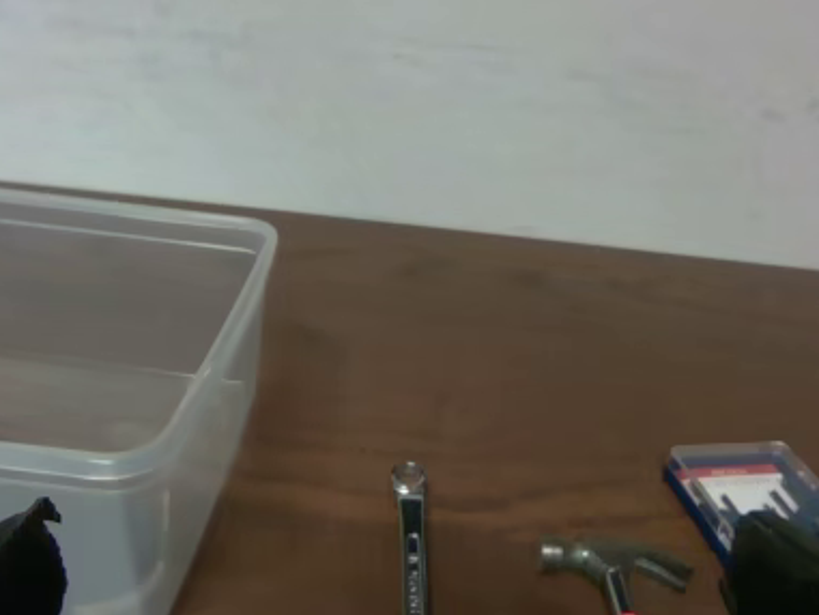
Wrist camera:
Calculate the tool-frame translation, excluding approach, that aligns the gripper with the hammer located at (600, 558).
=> right 93 mm / down 153 mm
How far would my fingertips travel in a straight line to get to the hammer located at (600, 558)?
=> 242 mm
